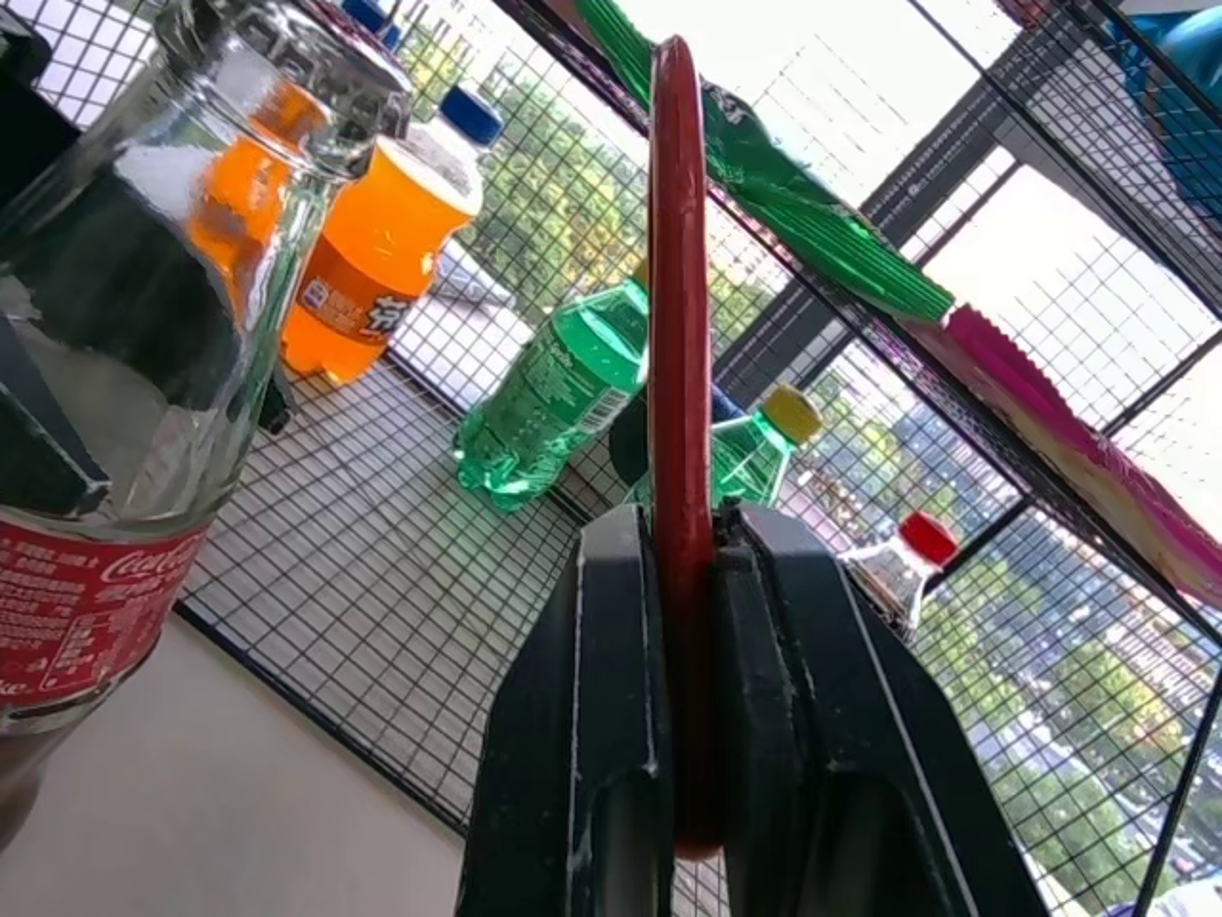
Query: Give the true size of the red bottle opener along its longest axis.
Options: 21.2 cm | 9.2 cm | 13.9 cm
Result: 9.2 cm
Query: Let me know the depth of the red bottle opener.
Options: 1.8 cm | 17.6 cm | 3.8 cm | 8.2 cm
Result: 8.2 cm
